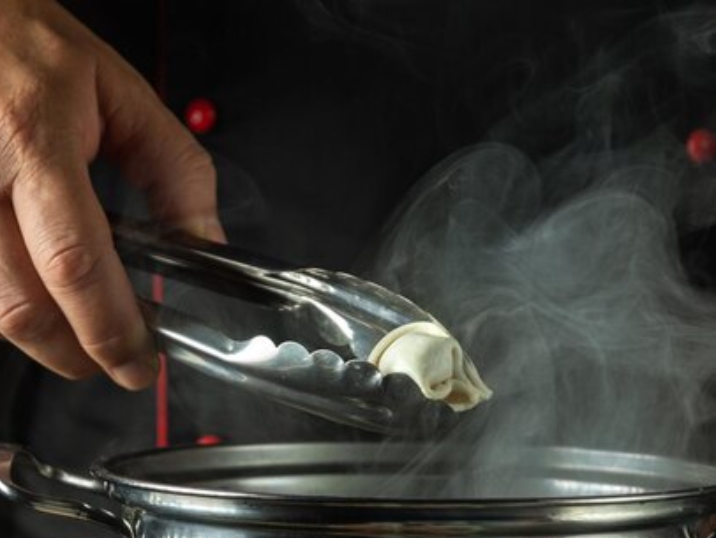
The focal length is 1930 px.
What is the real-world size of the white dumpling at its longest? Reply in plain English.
3.6 cm end to end.
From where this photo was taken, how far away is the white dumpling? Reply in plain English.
I'd estimate 57.7 cm.
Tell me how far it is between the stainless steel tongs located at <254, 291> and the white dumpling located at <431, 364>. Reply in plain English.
Straight line: 8.4 cm.
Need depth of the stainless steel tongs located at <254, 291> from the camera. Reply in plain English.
Somewhere near 64.0 cm.
